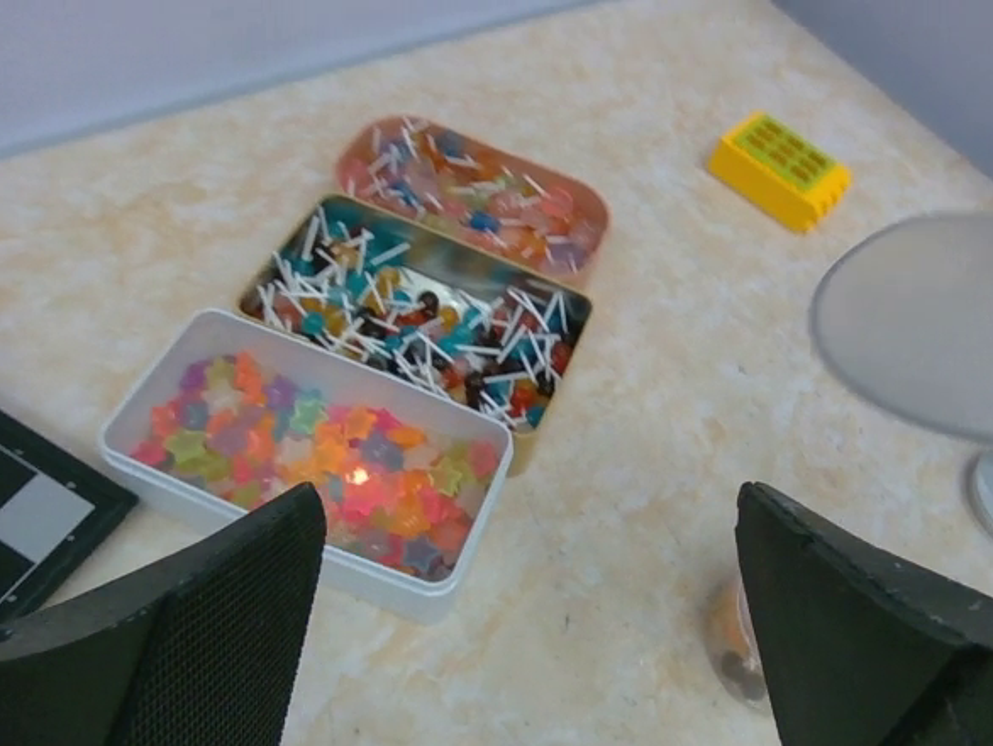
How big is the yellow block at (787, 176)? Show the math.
Physical size: about 10.2 cm
Opposite edges: (727, 133), (830, 207)
Size in the image = sqrt((830 - 727)^2 + (207 - 133)^2) = 127 px
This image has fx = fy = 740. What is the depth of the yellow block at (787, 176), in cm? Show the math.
Distance = focal length * physical size / size in the image = 740 * 10.2 / 127 = 59.4 cm
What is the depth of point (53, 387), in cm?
42.4
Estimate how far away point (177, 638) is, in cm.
8.4
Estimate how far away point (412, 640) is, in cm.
38.4
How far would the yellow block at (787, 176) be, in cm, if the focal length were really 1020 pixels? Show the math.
Distance = focal length * physical size / size in the image = 1020 * 10.2 / 127 = 81.9 cm
